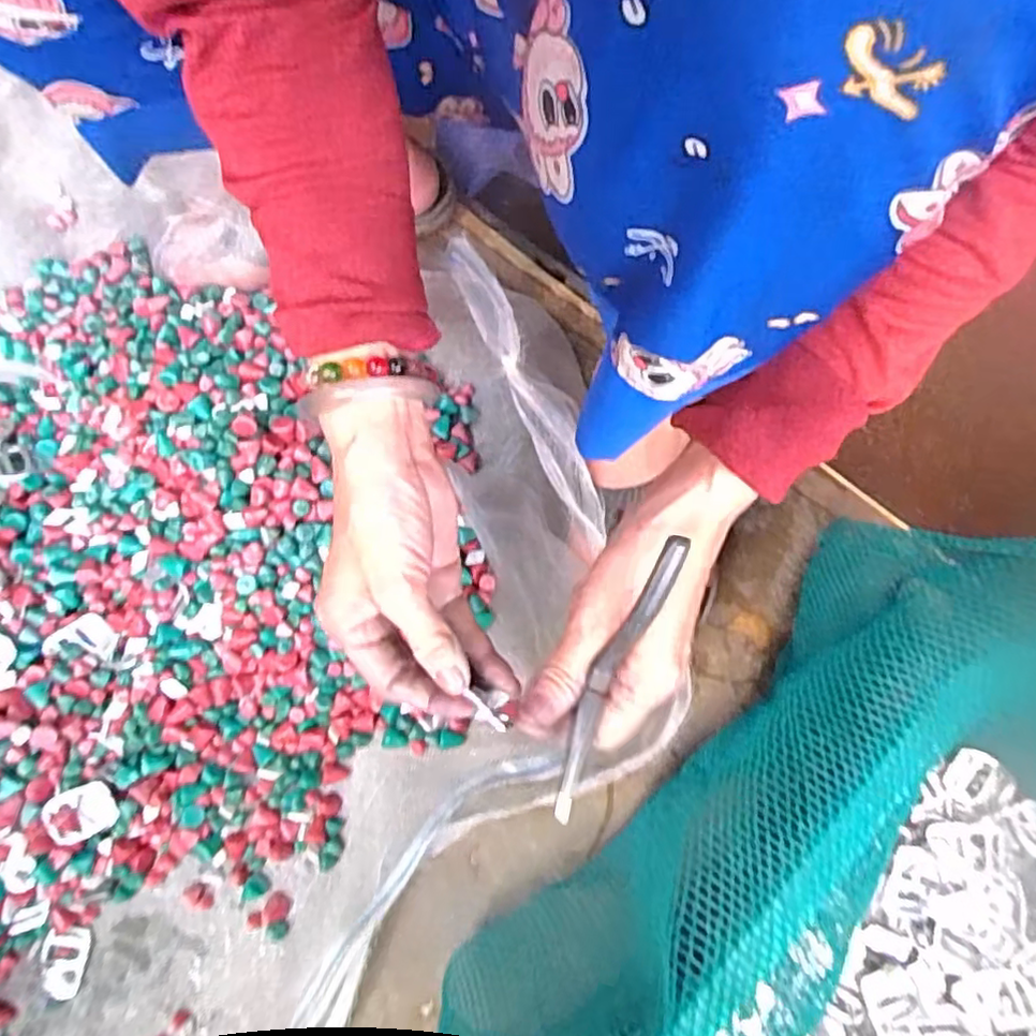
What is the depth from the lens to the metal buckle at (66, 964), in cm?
44.0
